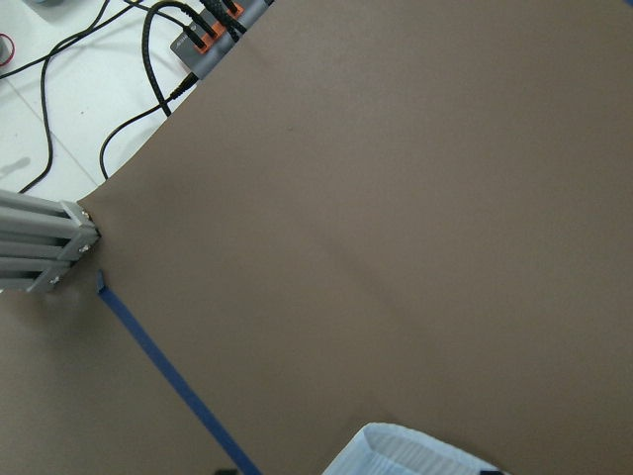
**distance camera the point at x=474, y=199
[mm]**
301 millimeters

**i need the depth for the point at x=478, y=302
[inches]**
11.5 inches

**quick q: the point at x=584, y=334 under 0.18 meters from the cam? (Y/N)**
N

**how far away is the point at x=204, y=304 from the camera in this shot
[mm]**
330 millimeters

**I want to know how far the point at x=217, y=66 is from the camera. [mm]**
347 millimeters

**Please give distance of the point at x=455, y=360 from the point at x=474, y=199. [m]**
0.105 meters

